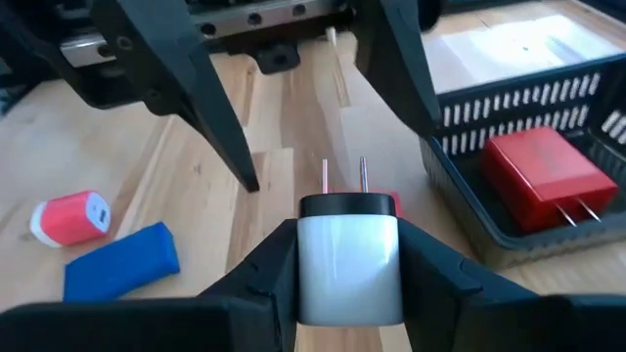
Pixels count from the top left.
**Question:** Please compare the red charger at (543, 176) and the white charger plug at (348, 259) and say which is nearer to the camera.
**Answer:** The white charger plug is nearer the lens.

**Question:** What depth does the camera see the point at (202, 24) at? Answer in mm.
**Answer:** It's roughly 129 millimeters from the lens.

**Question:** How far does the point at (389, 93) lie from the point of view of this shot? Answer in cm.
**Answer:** Roughly 13.0 centimeters from the viewpoint.

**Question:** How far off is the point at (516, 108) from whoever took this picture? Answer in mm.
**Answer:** The point at (516, 108) sits about 214 millimeters away.

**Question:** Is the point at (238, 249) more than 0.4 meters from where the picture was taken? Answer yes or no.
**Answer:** no

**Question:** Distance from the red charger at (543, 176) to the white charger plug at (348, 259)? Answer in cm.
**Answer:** About 15.6 centimeters.

